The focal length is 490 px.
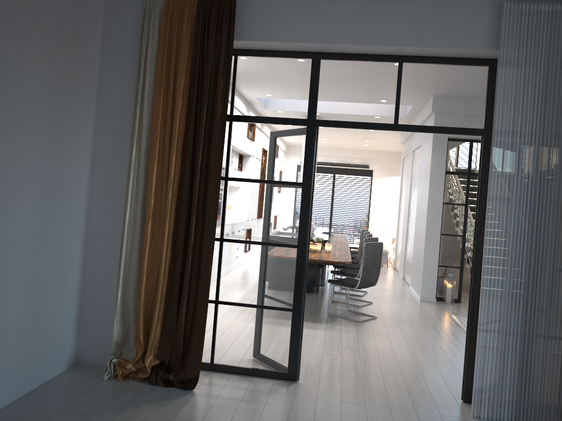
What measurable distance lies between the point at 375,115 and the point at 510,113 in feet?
3.24

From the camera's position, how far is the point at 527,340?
350cm

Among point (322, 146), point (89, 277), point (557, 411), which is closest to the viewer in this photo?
point (557, 411)

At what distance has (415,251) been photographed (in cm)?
878

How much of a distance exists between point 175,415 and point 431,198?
19.1ft

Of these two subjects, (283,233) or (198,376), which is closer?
(198,376)

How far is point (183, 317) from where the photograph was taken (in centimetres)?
370

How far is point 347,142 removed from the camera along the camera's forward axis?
1464 centimetres

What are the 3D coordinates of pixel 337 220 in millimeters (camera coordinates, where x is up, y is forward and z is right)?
(-781, 16588, 1937)

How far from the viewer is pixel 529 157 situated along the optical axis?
11.6 feet

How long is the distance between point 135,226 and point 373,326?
342 centimetres

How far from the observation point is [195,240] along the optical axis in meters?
3.75

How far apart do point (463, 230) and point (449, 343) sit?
9.80 ft

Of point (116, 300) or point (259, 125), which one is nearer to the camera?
point (116, 300)

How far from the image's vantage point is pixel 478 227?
150 inches

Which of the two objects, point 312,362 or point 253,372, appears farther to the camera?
point 312,362

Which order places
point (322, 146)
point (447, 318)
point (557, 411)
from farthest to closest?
point (322, 146)
point (447, 318)
point (557, 411)

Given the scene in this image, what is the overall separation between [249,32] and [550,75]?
7.43 feet

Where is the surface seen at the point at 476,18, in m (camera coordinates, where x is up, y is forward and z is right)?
(1.33, 3.63, 1.45)

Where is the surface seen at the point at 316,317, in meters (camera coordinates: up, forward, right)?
(-1.54, 6.26, 0.46)

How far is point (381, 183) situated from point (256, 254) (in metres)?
12.8

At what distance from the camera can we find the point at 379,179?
1625 centimetres

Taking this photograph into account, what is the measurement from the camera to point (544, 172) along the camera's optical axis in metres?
3.53
